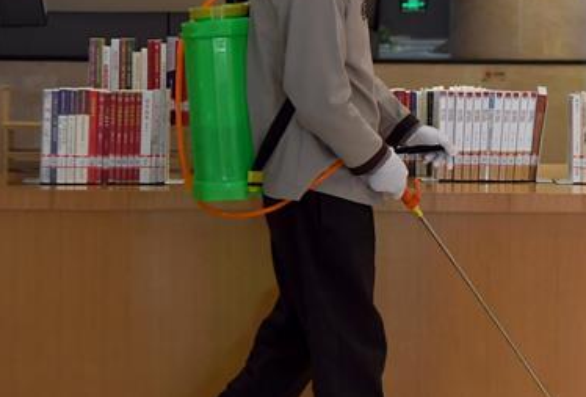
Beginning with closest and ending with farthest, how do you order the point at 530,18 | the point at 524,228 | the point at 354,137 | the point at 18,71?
the point at 354,137 → the point at 524,228 → the point at 18,71 → the point at 530,18

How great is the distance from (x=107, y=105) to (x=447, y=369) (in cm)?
130

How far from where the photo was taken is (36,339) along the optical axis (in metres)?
4.14

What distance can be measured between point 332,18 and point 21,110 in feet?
20.2

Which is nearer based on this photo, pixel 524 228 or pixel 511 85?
pixel 524 228

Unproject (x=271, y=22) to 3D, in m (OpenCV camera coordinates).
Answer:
(-0.05, -0.42, 3.56)

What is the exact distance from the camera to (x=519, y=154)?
4.39m

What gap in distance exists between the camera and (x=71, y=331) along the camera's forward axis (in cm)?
414

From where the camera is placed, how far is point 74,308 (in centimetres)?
414

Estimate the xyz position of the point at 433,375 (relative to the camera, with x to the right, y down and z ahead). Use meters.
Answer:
(0.39, 0.49, 4.15)

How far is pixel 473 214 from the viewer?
413 cm

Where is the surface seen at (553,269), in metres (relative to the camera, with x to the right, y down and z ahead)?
(0.73, 0.20, 4.14)

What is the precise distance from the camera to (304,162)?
11.7 feet

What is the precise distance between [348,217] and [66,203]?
0.92 m

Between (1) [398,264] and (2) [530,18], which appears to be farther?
(2) [530,18]

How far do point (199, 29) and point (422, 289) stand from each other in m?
1.03

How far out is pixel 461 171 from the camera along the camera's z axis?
437 cm

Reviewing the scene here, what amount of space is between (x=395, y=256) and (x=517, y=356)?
0.43 meters

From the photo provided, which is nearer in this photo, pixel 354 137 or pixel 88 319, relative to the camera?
pixel 354 137

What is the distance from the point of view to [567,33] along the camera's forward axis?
1141cm

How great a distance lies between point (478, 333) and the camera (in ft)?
13.6

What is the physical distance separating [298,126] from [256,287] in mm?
744

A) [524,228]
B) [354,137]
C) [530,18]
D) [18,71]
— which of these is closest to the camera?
[354,137]
